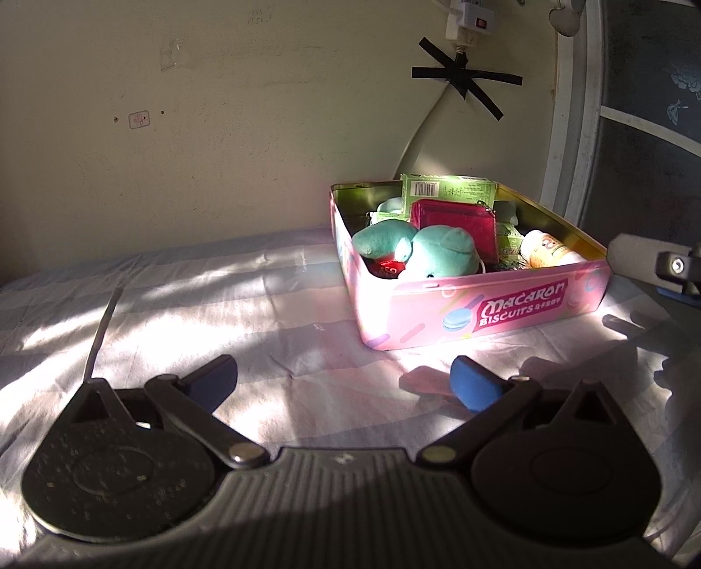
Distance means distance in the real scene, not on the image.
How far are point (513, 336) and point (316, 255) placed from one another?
0.27 meters

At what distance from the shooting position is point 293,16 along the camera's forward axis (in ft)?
1.11

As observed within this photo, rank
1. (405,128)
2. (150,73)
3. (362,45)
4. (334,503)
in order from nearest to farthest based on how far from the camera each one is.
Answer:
(334,503) < (150,73) < (362,45) < (405,128)

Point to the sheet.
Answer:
(197, 306)

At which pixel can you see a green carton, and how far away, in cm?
[446,188], 38.7 cm

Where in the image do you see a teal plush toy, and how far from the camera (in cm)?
(420, 256), 27.3 cm

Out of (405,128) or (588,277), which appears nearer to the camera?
(588,277)

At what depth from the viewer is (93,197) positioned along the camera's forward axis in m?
0.40

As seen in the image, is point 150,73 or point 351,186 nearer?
point 150,73

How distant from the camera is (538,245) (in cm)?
35.6

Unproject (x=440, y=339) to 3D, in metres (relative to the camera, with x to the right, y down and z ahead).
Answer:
(0.089, 0.052, 0.279)

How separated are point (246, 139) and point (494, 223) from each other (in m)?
0.35

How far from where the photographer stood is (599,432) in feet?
0.17

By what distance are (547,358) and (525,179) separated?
46.7 cm

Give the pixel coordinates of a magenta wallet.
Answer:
(453, 218)

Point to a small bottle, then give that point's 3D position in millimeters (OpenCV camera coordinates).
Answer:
(547, 251), at (251, -36, 342)

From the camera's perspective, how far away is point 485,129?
19.67 inches

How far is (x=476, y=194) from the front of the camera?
15.24 inches

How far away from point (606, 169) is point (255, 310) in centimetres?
67.7

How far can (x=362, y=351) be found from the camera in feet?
0.91

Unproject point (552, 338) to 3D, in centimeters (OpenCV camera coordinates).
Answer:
(21.2, 5.7, 27.6)

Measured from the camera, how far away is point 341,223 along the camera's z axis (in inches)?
13.49
